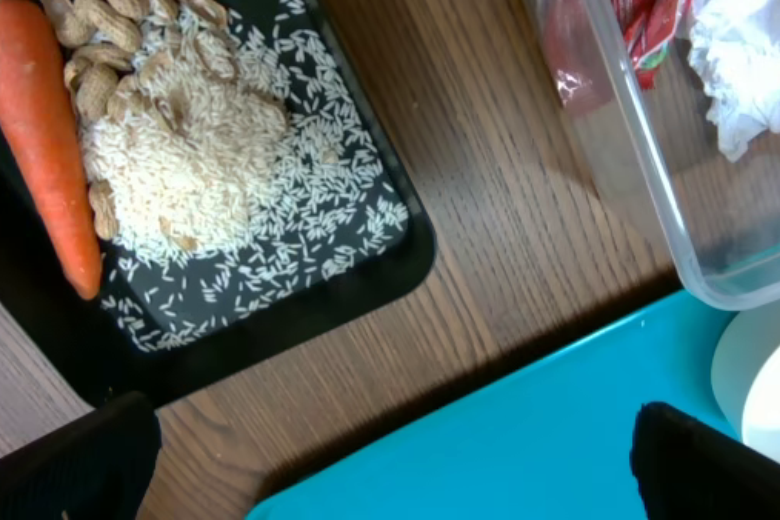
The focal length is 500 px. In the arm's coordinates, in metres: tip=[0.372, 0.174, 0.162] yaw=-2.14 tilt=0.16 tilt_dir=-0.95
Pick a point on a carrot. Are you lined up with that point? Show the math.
Carrot: pixel (17, 59)
Spot straight below the gripper: (376, 212)
Error right in the image: about -0.144 m
Error up in the image: about 0.071 m
Image right, in the arm's axes = (cos(yaw), sin(yaw)) = (cos(-2.14), sin(-2.14)) = (-0.539, -0.842)
Image up, in the arm's axes = (-sin(yaw), cos(yaw)) = (0.842, -0.539)
Move = error right * image right + error up * image up = -0.144 * (-0.539, -0.842) + 0.071 * (0.842, -0.539) = (0.137, 0.083) m
Goal = tip + move = (0.372, 0.174) + (0.137, 0.083) = (0.509, 0.257) m
Distance to move = sqrt(0.137^2 + 0.083^2) = 0.160 m
Lined up (within 0.02 m)? 0.160 >= 0.02, so no
